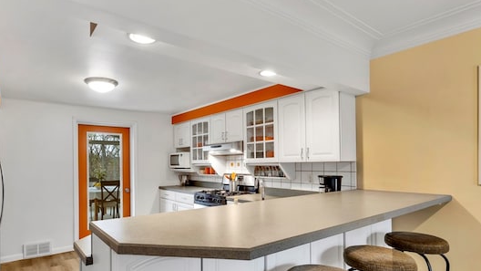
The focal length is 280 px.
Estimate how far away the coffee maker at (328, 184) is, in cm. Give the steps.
Opposite edges: (318, 183), (341, 183)
True size ≈ 23.7 cm
Size in pixels = 341 - 318 = 23 px
Distance = focal length × true size / size in pixels = 280 × 23.7 / 23 = 288.5 cm
